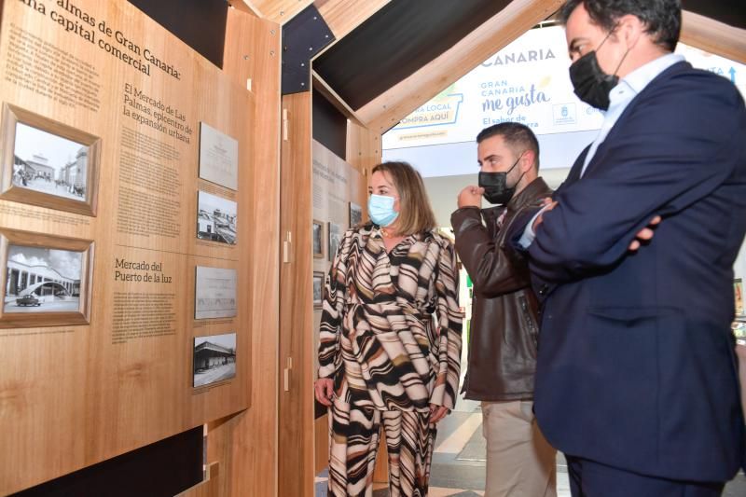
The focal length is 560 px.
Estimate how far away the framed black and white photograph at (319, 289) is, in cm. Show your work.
Endpoints: (319, 271), (319, 307)
Actual span ≈ 21.1 cm
Span in pixels = 307 - 271 = 36 px
Distance = focal length * actual span / span in pixels = 560 * 21.1 / 36 = 328.2 cm
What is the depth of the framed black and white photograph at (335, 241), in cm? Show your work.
Endpoints: (330, 222), (330, 261)
Actual span ≈ 24.5 cm
Span in pixels = 261 - 222 = 39 px
Distance = focal length * actual span / span in pixels = 560 * 24.5 / 39 = 351.8 cm
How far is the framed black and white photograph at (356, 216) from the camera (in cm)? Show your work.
Endpoints: (352, 202), (353, 227)
Actual span ≈ 17.4 cm
Span in pixels = sqrt((353 - 352)^2 + (227 - 202)^2) = 25 px
Distance = focal length * actual span / span in pixels = 560 * 17.4 / 25 = 389.8 cm
